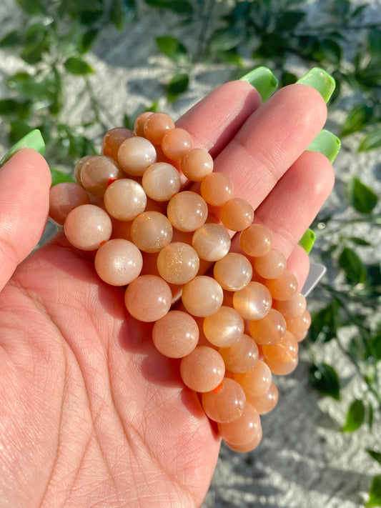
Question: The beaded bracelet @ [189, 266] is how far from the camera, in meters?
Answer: 0.153 meters

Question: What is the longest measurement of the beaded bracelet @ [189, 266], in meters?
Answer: 0.066 meters

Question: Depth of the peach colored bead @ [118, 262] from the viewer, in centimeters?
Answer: 14.9 centimeters

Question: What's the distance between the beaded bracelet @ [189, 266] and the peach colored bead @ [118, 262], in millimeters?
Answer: 15 millimeters

